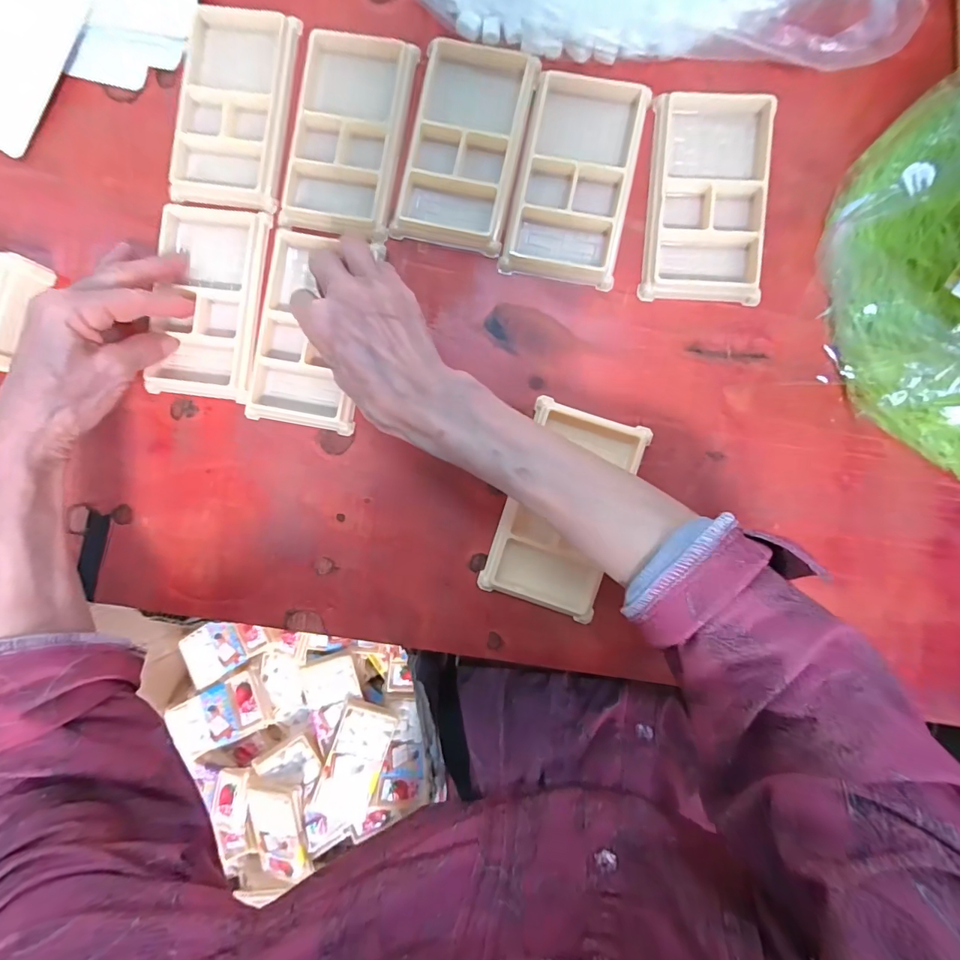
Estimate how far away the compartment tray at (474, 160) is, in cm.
31.5
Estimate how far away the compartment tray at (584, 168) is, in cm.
31.0
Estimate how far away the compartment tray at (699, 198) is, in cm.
30.5
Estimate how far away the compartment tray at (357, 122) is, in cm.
32.1
